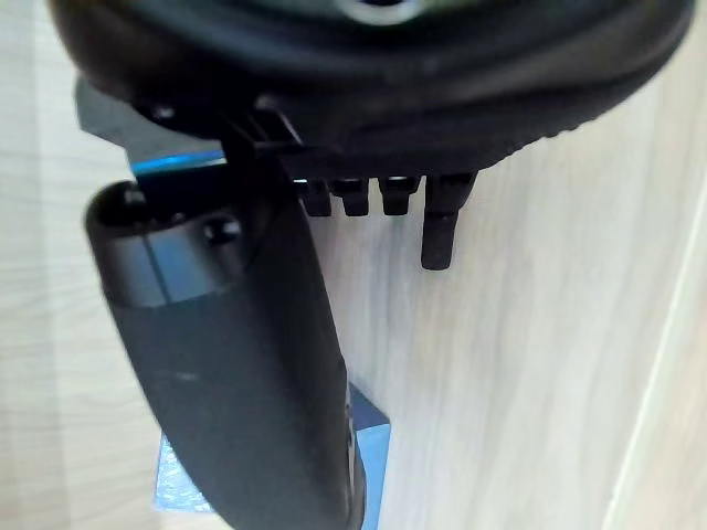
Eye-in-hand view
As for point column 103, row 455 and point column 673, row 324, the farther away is point column 103, row 455.
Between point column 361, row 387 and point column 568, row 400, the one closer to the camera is point column 568, row 400.
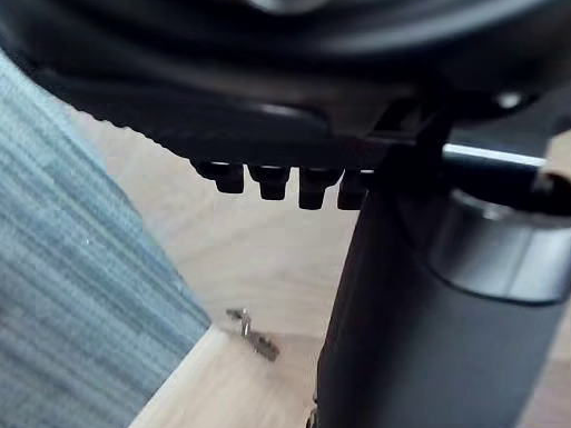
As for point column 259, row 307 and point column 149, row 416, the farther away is point column 149, row 416.
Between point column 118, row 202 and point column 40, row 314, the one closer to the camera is point column 40, row 314.
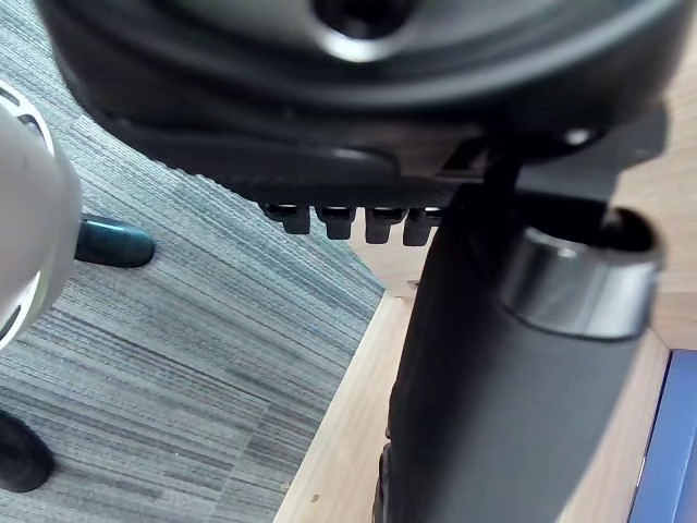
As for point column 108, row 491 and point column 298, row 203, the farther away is point column 108, row 491.
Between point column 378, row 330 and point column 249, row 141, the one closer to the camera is point column 249, row 141.
